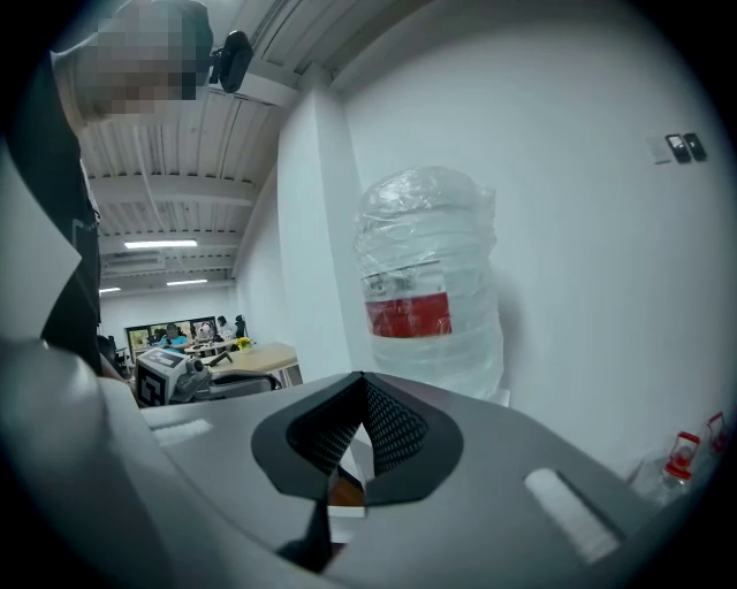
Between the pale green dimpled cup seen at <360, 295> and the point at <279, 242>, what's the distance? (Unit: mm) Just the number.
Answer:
no pale green dimpled cup visible
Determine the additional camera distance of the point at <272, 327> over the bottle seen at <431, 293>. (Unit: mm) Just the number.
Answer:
1731
